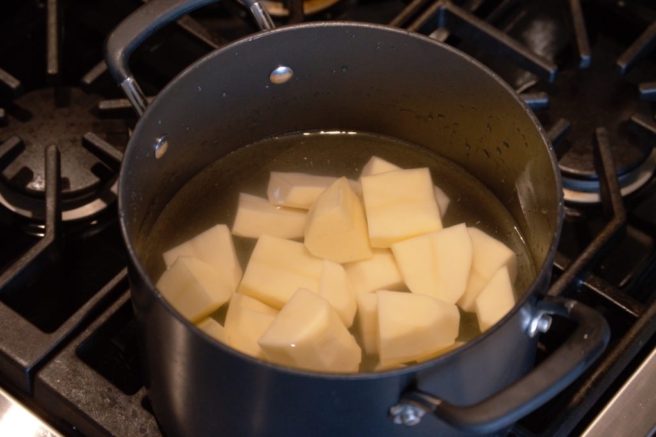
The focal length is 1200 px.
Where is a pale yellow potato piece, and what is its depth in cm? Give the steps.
Position in the image: (311, 337)
Edge pixels: (274, 320), (360, 358)
Span in the image = √((360 - 274)² + (358 - 320)²) = 94 px
True span ≈ 5.4 cm
Depth = focal length × true span / span in the image = 1200 × 5.4 / 94 = 68.9 cm
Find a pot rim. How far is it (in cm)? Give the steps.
Position in the image: (348, 376)
Edge pixels: (121, 185), (561, 224)
Span in the image = √((561 - 121)² + (224 - 185)²) = 442 px
True span ≈ 23.6 cm
Depth = focal length × true span / span in the image = 1200 × 23.6 / 442 = 64.1 cm
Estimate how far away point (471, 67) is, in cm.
76.4
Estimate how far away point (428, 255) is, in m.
0.773
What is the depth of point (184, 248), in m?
0.791
